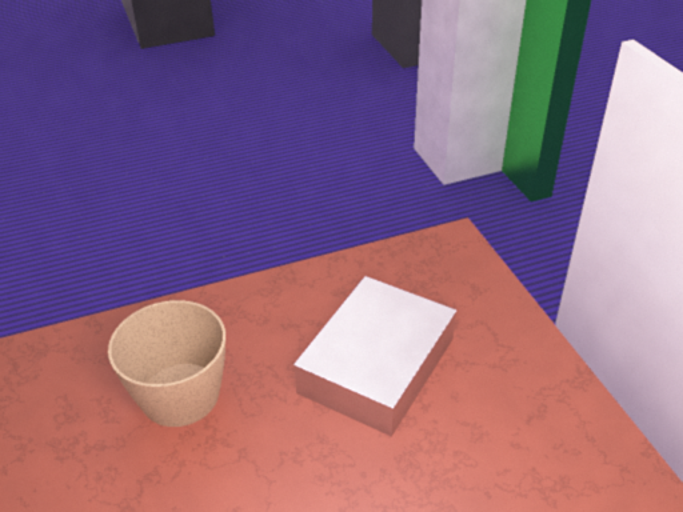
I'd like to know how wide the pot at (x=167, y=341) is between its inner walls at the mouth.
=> approx. 13.6 centimetres
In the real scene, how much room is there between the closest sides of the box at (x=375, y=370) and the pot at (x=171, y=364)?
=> approx. 8.7 centimetres
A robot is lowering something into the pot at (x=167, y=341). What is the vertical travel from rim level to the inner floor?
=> approx. 9.8 centimetres
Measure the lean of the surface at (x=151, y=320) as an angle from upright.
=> approx. 9°
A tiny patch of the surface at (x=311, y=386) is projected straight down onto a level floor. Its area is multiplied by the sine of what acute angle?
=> approx. 0°
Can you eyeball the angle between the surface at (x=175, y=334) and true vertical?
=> approx. 11°
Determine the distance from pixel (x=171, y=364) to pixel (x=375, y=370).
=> approx. 28.5 centimetres
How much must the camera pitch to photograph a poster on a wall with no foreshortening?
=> approx. 41°
